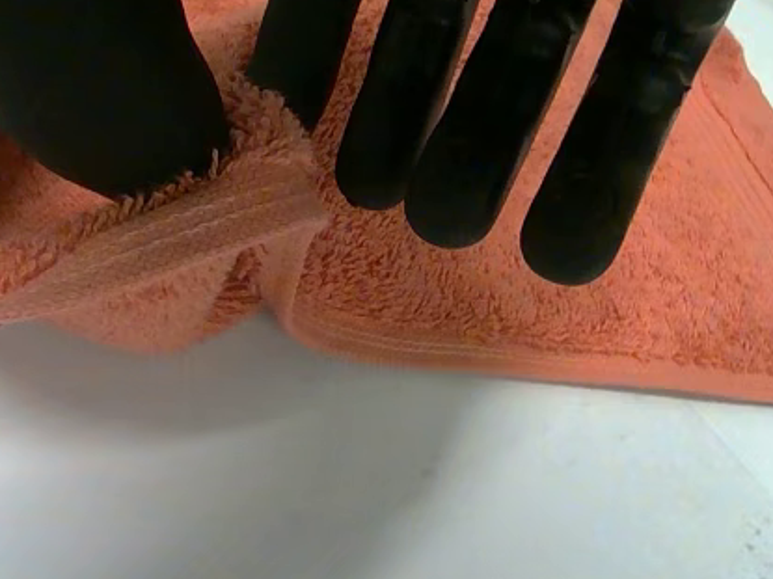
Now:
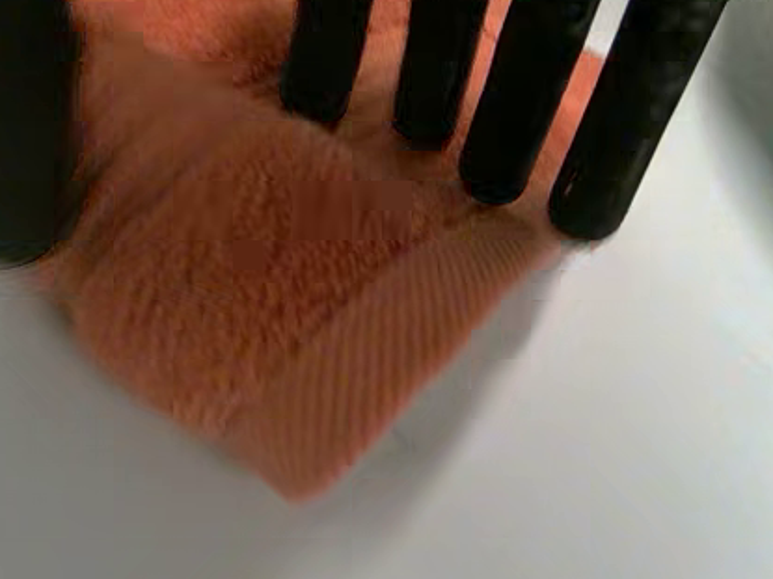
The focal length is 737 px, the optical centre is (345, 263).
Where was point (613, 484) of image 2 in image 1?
out of view
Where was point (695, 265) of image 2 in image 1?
out of view
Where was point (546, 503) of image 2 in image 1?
out of view
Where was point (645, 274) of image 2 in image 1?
out of view
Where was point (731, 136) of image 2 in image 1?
out of view
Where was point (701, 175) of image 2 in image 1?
out of view
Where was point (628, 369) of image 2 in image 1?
out of view
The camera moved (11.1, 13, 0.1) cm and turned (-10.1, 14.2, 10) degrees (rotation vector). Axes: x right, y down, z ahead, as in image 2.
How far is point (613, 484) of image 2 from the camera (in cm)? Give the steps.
Match in image 1: out of view, so can't triangulate
Depth ≈ 15.3 cm
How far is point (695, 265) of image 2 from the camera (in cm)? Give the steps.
Match in image 1: out of view, so can't triangulate
Depth ≈ 21.5 cm
